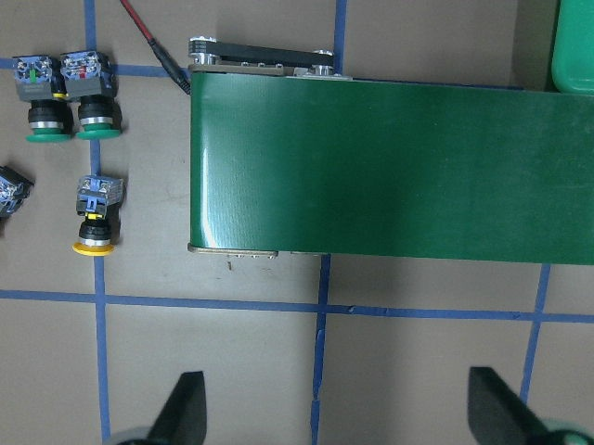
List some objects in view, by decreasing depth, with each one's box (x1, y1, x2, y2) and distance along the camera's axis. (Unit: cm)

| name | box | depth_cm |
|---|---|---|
| green plastic bin | [552, 0, 594, 95] | 41.8 |
| green conveyor belt | [190, 73, 594, 264] | 36.9 |

